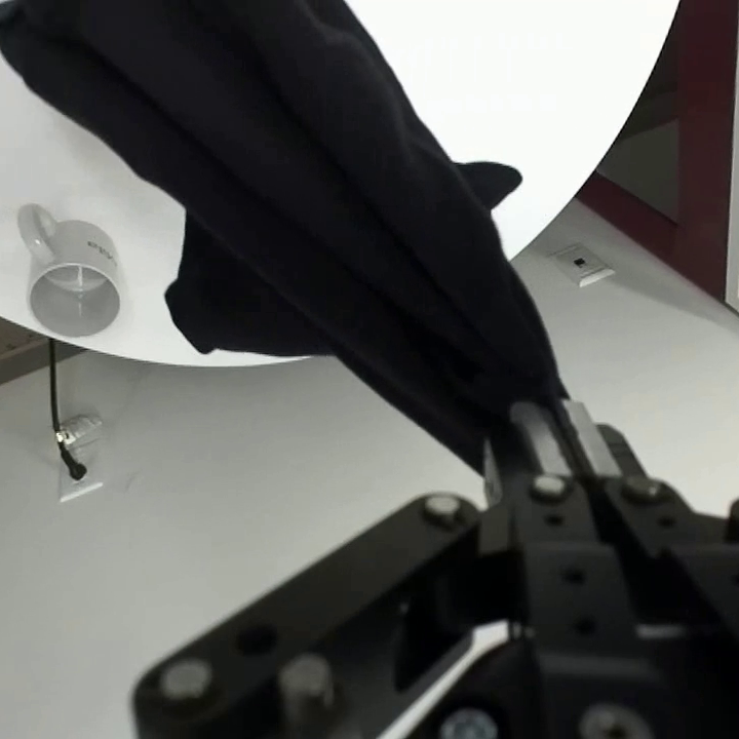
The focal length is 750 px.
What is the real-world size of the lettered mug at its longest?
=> approximately 10.9 centimetres
